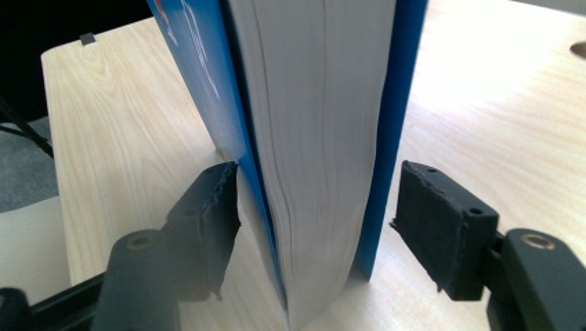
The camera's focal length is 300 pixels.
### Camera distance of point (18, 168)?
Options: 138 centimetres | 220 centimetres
138 centimetres

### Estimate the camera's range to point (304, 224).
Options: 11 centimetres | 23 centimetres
11 centimetres

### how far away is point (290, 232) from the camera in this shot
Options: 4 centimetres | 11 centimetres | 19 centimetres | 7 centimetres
11 centimetres

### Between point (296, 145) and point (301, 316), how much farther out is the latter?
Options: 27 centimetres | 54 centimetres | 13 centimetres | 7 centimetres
7 centimetres

